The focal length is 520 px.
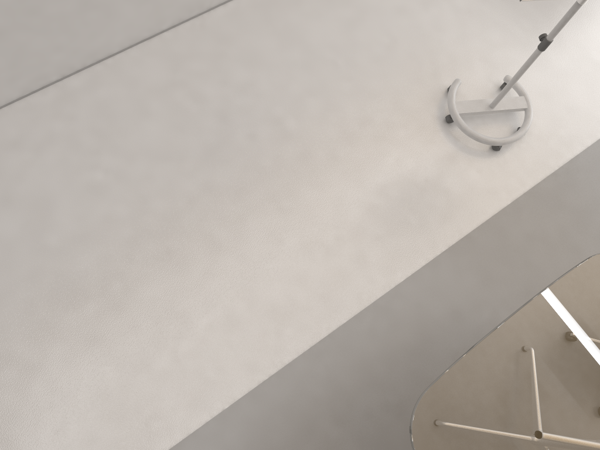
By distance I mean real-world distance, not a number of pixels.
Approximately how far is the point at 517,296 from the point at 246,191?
5.37 ft

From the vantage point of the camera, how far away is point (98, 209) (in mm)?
2828

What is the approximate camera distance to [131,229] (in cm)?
281

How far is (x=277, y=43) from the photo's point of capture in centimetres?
332

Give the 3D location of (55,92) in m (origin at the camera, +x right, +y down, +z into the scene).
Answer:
(-1.42, -0.77, 3.03)

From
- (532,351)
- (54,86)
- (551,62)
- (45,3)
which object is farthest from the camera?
(551,62)

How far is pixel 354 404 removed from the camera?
8.66 feet

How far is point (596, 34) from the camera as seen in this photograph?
3.64 meters

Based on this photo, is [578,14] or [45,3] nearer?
[45,3]

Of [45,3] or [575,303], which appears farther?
[45,3]

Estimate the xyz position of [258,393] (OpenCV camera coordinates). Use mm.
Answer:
(-210, 844, 2605)

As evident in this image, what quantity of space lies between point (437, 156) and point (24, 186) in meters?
2.37

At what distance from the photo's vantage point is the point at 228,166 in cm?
300

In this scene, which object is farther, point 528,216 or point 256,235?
point 528,216

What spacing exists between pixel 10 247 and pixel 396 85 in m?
2.43

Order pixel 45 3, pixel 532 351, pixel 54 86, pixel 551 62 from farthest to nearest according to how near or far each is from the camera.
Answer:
pixel 551 62 → pixel 54 86 → pixel 45 3 → pixel 532 351

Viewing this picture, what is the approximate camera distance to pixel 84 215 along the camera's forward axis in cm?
281

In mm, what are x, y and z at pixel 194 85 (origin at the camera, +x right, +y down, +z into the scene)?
(-641, -847, 3148)

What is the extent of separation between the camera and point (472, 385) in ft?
6.62

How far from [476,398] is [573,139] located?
6.87 feet

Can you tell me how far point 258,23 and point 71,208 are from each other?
1.64 m

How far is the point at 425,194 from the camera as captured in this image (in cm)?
308

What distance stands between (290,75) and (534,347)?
209 cm
